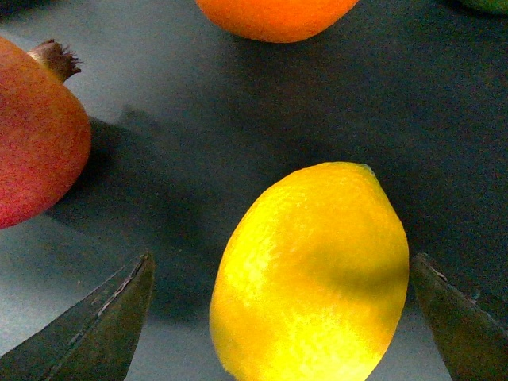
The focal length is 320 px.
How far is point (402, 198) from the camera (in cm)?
13.4
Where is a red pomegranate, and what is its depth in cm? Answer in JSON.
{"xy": [36, 136], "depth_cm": 9.4}
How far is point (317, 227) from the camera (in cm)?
8.4
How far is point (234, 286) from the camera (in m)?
0.085
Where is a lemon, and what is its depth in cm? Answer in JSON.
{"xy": [309, 274], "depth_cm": 8.0}
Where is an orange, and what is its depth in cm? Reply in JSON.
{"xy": [273, 15], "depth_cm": 11.0}
